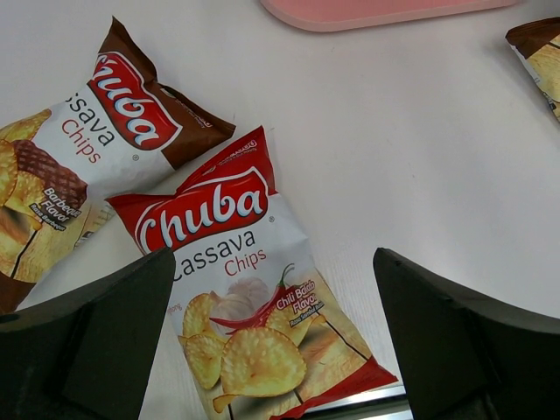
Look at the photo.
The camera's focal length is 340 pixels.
brown bag pixel:
<70, 166>
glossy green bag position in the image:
not in frame
